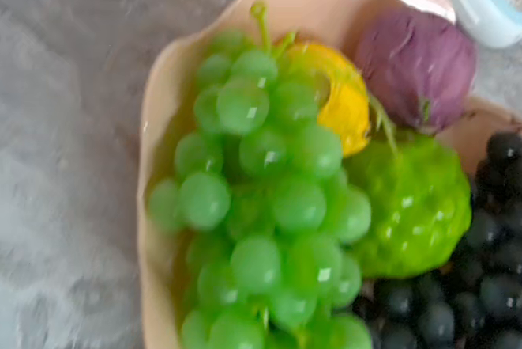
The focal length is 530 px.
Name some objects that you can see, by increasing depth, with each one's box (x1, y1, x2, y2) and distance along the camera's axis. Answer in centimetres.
yellow artificial fruit: [284, 41, 371, 157]; 23.1 cm
purple artificial fruit: [353, 6, 477, 134]; 25.2 cm

